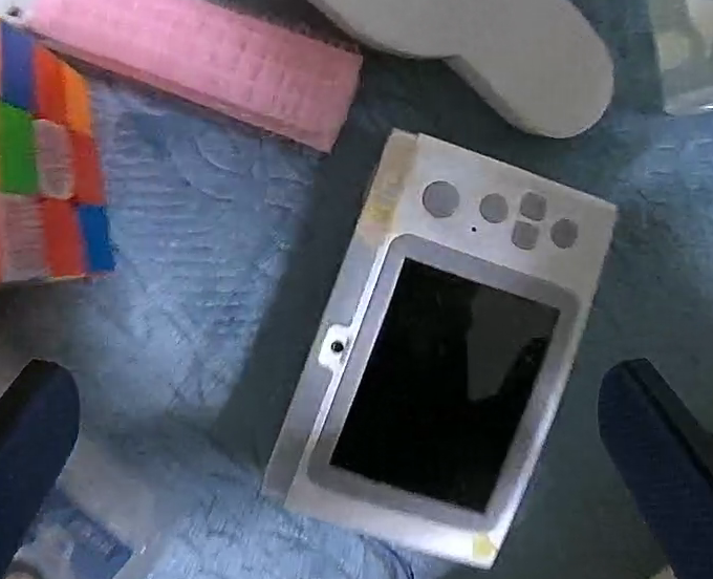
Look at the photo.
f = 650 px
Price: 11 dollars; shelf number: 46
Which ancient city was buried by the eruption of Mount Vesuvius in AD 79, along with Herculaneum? Pompeii was buried by the eruption.
Is it more than 7 cm from the camera to the point at (204,49)? yes
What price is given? The price given is 11 dollars.
Range to the surface at (268,118)? Measure in cm. Tell me briefly. Somewhere near 13.9 cm.
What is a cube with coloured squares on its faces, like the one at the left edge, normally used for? It is normally used as a puzzle, twisted until each face is a single colour.
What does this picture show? A robot's or hand-held gripper's two dark fingers reach over a pale device with a dark screen, lying on a blue surface among several other objects.
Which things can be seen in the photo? There is a pale device with a dark screen, a multicoloured puzzle cube, a pink textured object, a smooth white object, a clear item at the top right and two dark gripper fingers.
